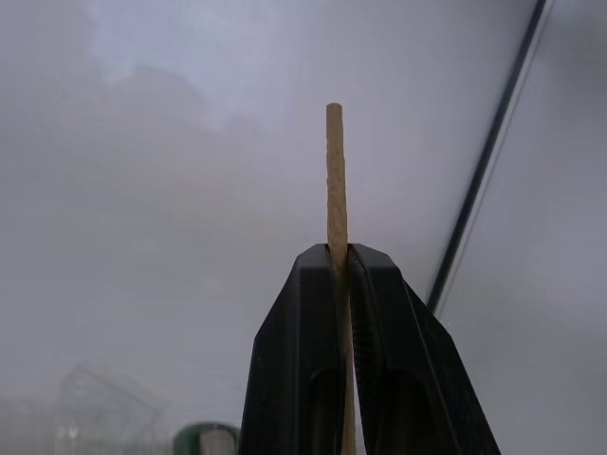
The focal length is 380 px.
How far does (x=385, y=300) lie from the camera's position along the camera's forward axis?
0.070m

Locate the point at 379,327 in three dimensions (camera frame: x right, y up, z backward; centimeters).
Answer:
(1.3, -1.7, -6.5)

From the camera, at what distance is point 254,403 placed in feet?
0.194

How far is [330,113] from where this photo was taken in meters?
0.112

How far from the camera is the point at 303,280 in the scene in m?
0.073

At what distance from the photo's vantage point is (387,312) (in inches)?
2.66

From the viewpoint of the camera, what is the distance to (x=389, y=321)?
66 millimetres

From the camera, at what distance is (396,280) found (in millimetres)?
75

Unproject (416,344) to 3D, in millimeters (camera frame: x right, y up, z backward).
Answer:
(19, -20, -64)

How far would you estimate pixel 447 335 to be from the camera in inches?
2.68

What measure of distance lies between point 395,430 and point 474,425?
0.55 inches

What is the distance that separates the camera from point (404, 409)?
0.062 metres

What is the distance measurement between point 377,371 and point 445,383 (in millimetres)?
11

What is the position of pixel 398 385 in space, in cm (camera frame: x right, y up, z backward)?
(1.5, -2.5, -6.0)
